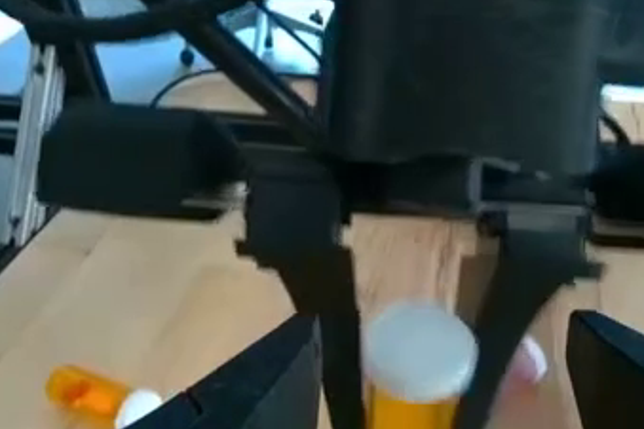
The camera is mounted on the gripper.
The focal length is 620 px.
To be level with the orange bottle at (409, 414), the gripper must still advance 2.2 cm.
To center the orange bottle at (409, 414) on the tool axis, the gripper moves 0.8 cm left and 3.4 cm down.
